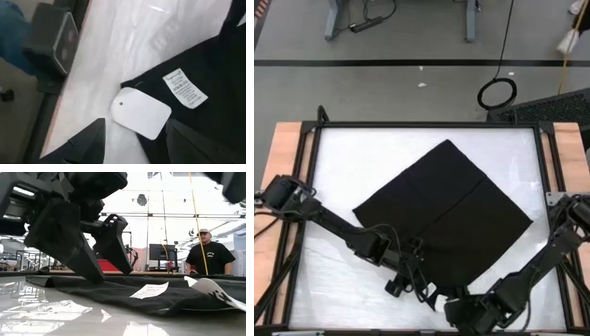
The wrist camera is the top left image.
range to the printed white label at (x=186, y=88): 20 cm.
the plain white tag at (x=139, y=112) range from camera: 19 cm.
